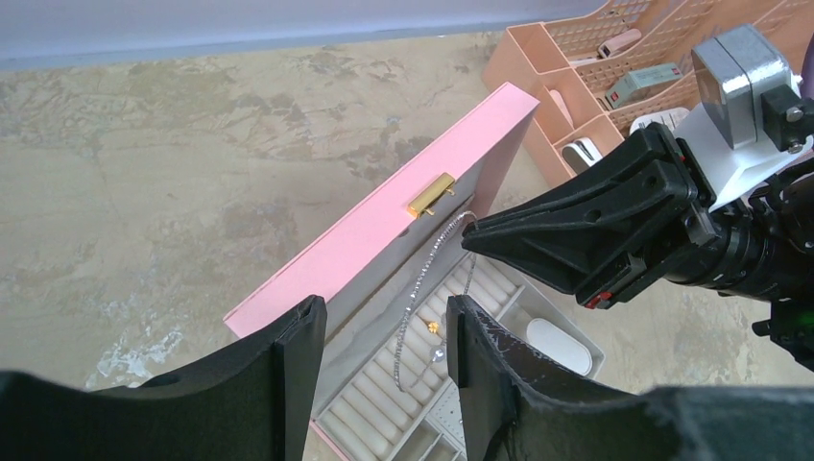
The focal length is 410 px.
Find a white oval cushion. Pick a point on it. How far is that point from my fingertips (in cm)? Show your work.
Where the fingertips would meet: at (391, 304), depth ≈ 14.8 cm
White oval cushion: at (552, 341), depth ≈ 38.3 cm
Ahead = object depth - fingertip depth = 38.3 - 14.8 = 23.5 cm
Right of the fingertips ≈ 13.7 cm
Down from the fingertips ≈ 7.4 cm
Distance = √(ahead² + right² + down²) = √(23.5² + 13.7² + 7.4²) = 28.2 cm
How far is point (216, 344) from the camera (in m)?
0.383
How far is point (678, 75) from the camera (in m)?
0.659
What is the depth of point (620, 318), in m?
0.517
